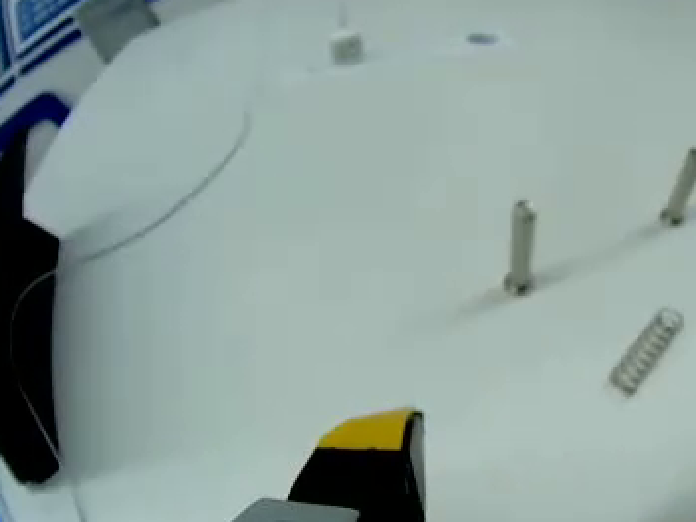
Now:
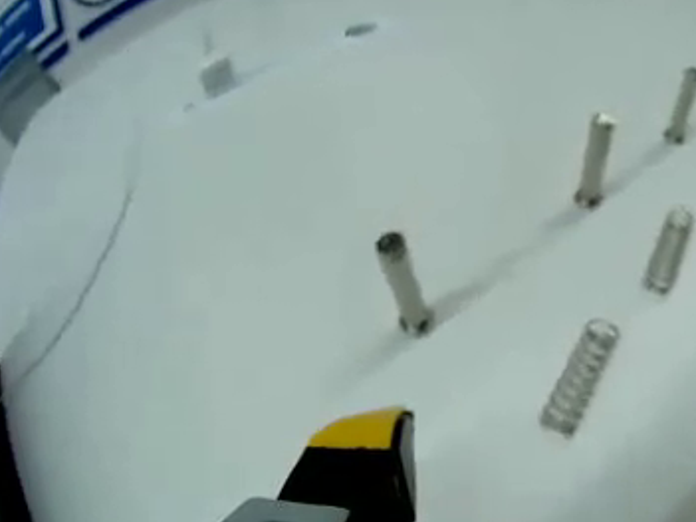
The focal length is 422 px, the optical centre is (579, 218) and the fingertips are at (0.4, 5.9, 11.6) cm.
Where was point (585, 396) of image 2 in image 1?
[647, 368]
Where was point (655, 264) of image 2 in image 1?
out of view
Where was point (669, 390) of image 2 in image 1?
out of view
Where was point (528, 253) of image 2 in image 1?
[614, 253]
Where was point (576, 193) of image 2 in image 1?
[662, 211]
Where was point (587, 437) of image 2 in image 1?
[642, 403]
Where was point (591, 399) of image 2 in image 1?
[651, 372]
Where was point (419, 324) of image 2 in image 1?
[520, 286]
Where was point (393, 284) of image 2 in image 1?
[514, 243]
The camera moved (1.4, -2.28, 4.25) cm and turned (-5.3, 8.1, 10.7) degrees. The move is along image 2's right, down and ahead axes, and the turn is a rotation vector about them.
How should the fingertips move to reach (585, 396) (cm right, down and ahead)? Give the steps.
Match in image 1: (647, 368)
Lens distortion: small
Without the rotation = (647, 368) rotated by (5.3, -8.1, -10.7) degrees = (608, 314)
Shift in y = 314 − 396 = -82 px
Pixels from centre = 314 − 218 = 96 px
Depth = (focal length × move down − pixels from centre × move ahead) / shift = (422 × (-2.28) − 96 × 4.25) / (-82) = (-962.16 − 408) / (-82) = -1370.16 / (-82) = 16.7 cm
Right of the camera ≈ 0.3 cm
Down from the camera ≈ 7.5 cm
Offset = (right, down, depth) − fingertips = (0.3, 7.5, 16.7) − (0.4, 5.9, 11.6) = (-0.1, 1.6, 5.1) cm
Would closing now pinch that exact spot? no
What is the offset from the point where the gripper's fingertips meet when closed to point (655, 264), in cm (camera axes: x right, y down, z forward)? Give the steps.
Match in image 1: out of view, so can't triangulate
Depth ≈ 21.5 cm
Right of the camera = (x − centre x) × depth / focal length = (655 − 579) × 21.5 / 422 = 3.9 cm
Down from the camera = (y − centre y) × depth / focal length = (264 − 218) × 21.5 / 422 = 2.3 cm
Offset = (right, down, depth) − fingertips = (3.9, 2.3, 21.5) − (0.4, 5.9, 11.6) = (3.5, -3.6, 9.9) cm
Would closing now pinch that exact spot? no
